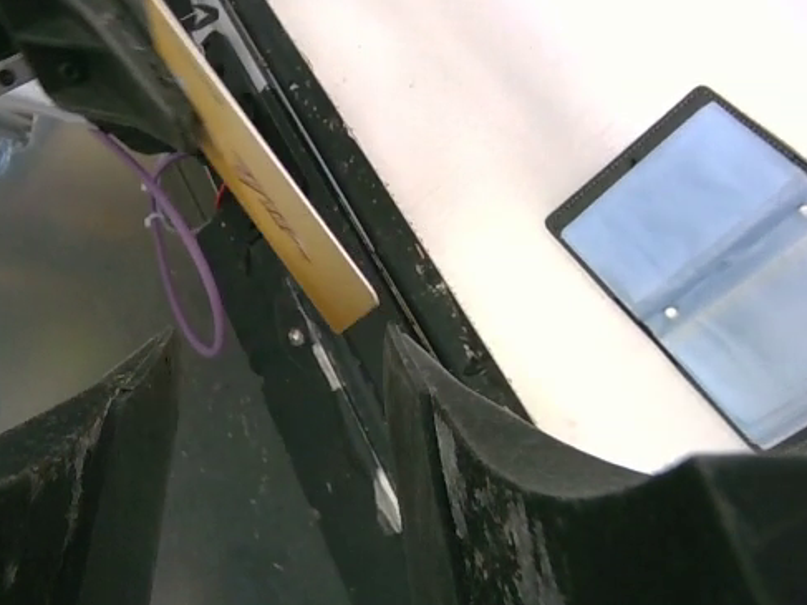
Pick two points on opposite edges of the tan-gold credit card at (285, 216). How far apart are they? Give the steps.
Real span ≈ 8.9 cm
Opposite edges: (151, 32), (359, 318)
Apparent span = sqrt((359 - 151)^2 + (318 - 32)^2) = 354 px
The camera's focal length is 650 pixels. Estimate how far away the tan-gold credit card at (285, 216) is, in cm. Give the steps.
Depth = focal length * real span / apparent span = 650 * 8.9 / 354 = 16.3 cm
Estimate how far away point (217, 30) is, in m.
0.579
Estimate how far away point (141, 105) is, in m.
0.177
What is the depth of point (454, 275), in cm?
39.5
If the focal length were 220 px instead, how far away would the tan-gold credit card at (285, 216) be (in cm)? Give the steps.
Depth = focal length * real span / apparent span = 220 * 8.9 / 354 = 5.5 cm
